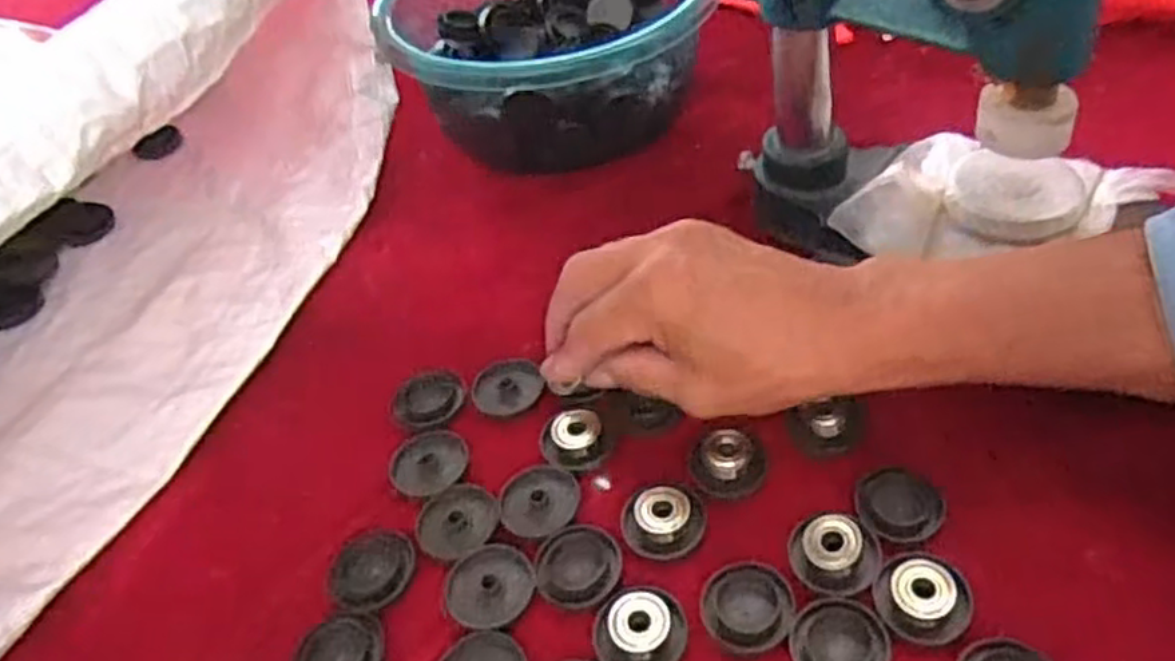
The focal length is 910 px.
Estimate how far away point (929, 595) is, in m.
0.317
